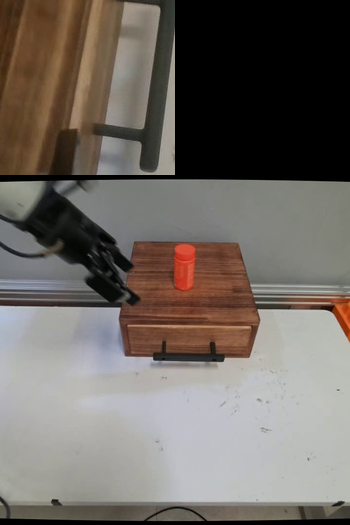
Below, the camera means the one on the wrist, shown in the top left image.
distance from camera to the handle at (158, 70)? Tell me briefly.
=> I'd say 44.6 centimeters.
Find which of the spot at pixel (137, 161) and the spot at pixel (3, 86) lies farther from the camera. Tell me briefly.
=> The spot at pixel (137, 161), by depth.
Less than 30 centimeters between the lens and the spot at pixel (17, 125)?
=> no
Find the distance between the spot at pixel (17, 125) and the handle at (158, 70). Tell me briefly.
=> Around 13.4 centimeters, point to point.
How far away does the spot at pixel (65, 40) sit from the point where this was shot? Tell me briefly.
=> 39.7 centimeters, roughly.
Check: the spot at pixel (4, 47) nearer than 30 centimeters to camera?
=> no
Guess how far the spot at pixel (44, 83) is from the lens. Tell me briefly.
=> That's 38.7 centimeters.
